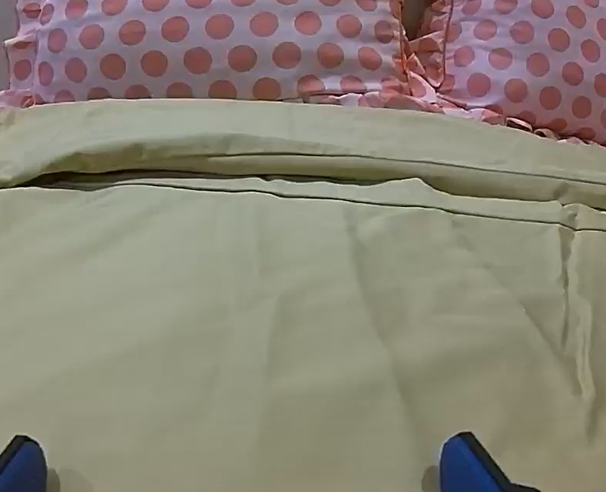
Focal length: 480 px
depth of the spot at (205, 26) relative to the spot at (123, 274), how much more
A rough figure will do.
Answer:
The camera's distance to the spot at (205, 26) is greater than its distance to the spot at (123, 274) by 26 cm.
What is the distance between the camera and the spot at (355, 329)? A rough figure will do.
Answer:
From the viewpoint of this photo, the spot at (355, 329) is 16 cm away.
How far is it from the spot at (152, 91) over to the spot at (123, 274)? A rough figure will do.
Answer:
The distance of the spot at (152, 91) from the spot at (123, 274) is about 34 cm.
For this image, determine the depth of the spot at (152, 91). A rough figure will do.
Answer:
From the lens, the spot at (152, 91) is about 46 cm away.
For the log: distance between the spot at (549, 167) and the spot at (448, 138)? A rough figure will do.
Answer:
Straight-line distance, the spot at (549, 167) to the spot at (448, 138): 8 cm.
